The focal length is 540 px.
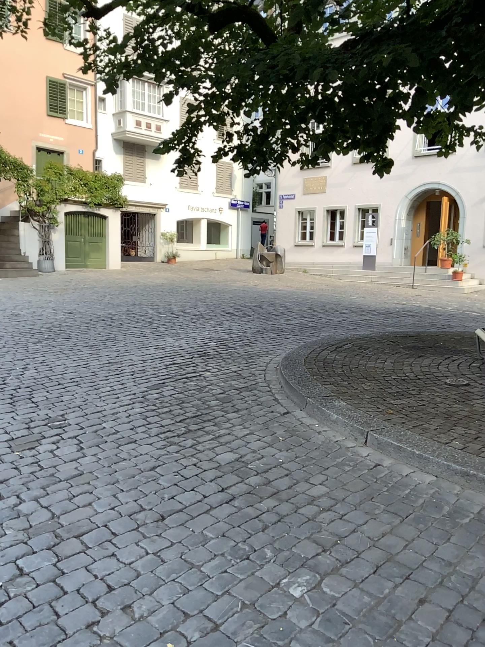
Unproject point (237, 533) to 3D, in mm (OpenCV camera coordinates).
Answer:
(-30, 1036, 2627)

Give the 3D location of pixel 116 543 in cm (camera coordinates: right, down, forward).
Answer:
(-60, 105, 253)

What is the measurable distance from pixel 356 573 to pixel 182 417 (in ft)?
7.35

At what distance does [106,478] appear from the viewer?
3199 mm

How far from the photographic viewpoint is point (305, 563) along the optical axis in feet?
7.84

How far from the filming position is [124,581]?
2.26 metres

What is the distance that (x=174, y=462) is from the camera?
3.44 metres

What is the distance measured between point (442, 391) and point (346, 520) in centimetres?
236

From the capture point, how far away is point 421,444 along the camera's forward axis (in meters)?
3.55

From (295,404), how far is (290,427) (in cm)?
48

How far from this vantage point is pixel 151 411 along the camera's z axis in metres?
4.41

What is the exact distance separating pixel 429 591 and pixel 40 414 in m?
3.19

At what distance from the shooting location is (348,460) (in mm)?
3492

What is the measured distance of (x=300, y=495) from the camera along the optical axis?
3020mm

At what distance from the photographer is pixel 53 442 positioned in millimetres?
3725

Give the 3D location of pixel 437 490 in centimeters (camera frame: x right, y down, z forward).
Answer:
(110, 96, 306)

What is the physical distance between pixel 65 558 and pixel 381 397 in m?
2.95

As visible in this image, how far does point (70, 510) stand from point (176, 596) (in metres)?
0.92
